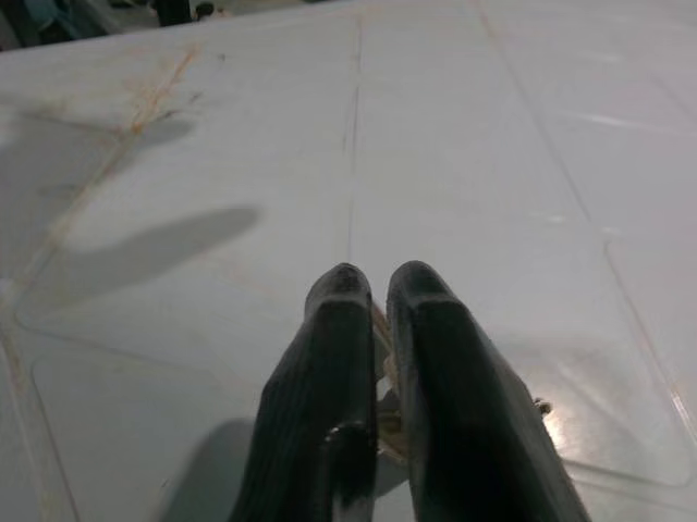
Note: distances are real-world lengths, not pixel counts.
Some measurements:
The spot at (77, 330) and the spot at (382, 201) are 11.7cm apart.
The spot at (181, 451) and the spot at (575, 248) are 15.6cm apart.
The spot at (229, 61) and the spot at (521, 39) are 21.1cm apart.
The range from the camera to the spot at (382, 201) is 18.5cm.
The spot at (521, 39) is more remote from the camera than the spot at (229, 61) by 5.8cm.
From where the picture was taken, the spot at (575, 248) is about 17.6cm away.
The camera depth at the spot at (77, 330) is 13.5cm.
